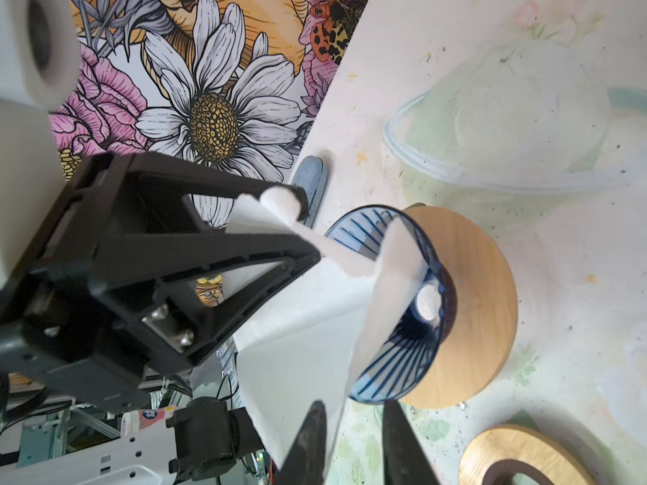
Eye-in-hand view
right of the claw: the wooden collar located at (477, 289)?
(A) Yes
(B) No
A
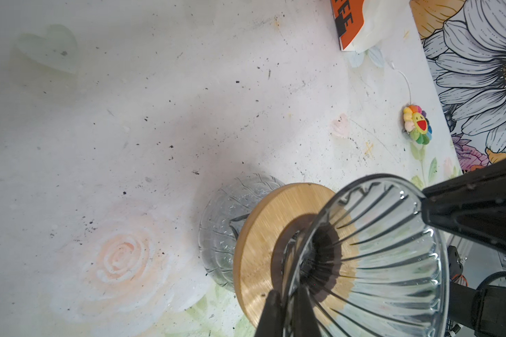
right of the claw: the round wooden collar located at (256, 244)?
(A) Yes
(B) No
B
